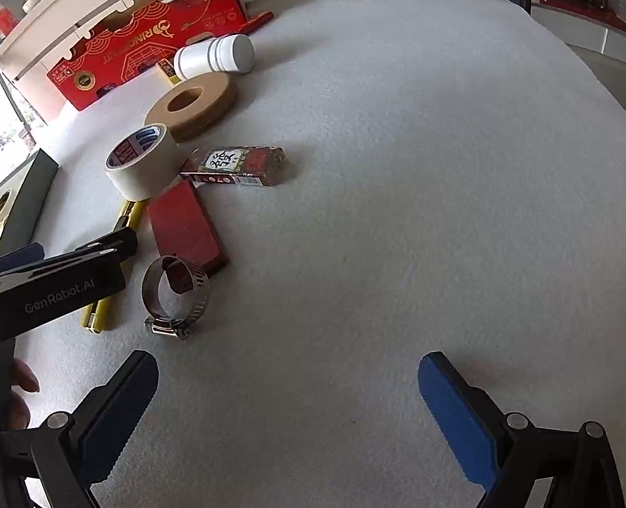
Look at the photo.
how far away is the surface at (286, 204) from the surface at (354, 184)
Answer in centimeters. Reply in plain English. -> About 3.7 cm apart.
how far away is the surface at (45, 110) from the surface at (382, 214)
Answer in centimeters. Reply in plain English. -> About 190.3 cm apart.
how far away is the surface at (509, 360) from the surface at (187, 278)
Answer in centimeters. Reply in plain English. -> About 15.3 cm apart.
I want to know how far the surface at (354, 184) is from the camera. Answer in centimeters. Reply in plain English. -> About 16.3 cm.
